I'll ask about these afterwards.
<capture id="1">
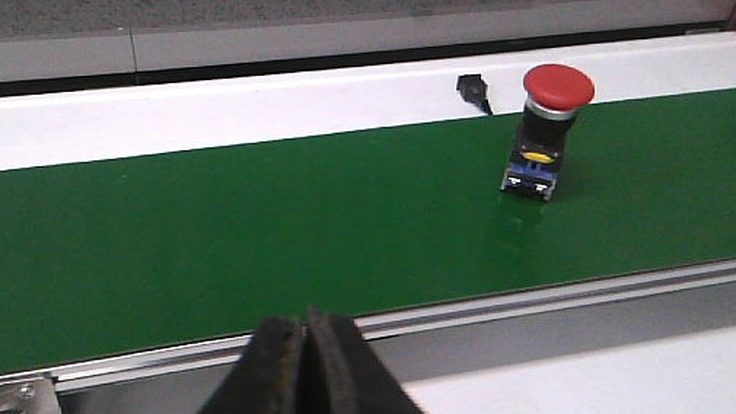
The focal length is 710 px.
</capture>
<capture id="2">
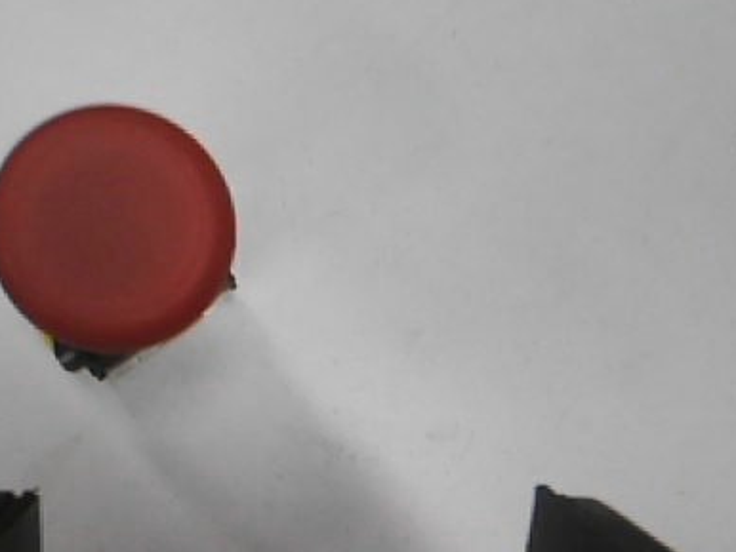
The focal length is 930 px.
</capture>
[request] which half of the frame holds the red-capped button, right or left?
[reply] left
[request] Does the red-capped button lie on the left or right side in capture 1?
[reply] right
